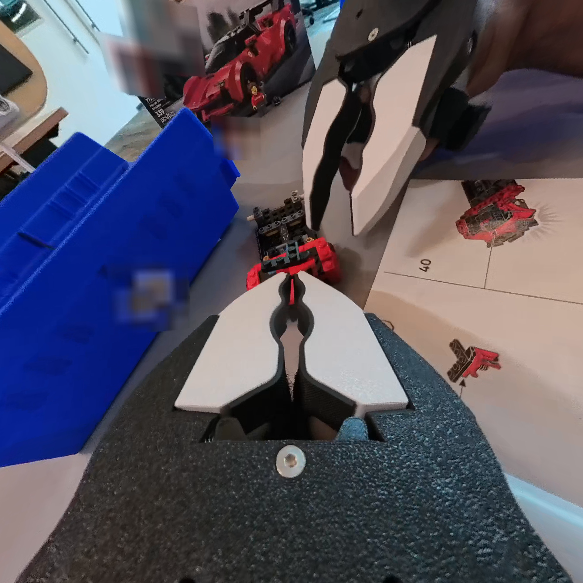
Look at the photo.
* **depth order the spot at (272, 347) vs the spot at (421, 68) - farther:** the spot at (421, 68)
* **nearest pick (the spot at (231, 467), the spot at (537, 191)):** the spot at (231, 467)
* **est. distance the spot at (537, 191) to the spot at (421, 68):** 12.0 centimeters
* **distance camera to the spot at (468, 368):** 12.9 centimeters
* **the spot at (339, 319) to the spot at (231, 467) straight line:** 5.8 centimeters
